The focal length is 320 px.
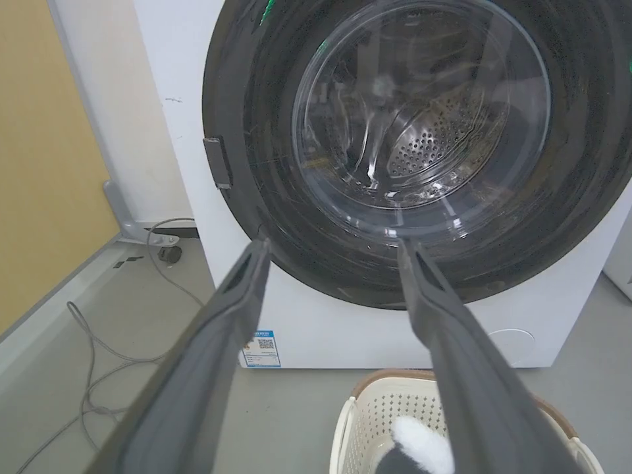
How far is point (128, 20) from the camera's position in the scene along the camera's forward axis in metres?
0.79

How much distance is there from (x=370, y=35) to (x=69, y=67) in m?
0.90

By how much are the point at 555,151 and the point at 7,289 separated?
1075 mm

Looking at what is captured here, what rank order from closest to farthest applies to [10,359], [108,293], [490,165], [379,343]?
[490,165] < [379,343] < [10,359] < [108,293]

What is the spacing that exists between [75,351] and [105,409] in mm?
219

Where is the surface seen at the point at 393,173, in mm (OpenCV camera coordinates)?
(109, -89, 448)

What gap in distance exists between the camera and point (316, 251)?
1.465 ft

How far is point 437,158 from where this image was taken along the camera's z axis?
429 mm

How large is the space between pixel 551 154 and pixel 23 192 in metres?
1.05

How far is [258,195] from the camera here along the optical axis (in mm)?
406

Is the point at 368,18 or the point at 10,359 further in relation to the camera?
the point at 10,359

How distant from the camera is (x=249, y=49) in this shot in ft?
1.05

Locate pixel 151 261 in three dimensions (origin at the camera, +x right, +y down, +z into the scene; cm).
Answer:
(-52.7, 8.0, 107.0)

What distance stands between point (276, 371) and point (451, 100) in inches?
23.12

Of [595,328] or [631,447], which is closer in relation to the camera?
[631,447]

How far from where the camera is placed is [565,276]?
45.9 cm

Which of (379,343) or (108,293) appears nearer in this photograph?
(379,343)

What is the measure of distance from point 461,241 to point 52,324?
3.315ft

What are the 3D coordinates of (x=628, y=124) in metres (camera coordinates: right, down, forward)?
(0.325, -0.118, 0.297)

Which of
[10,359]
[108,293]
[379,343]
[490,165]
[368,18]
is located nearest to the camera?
[368,18]

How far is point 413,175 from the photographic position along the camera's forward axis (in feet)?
1.46

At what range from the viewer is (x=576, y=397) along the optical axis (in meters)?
0.55

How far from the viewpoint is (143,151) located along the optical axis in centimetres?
99.4
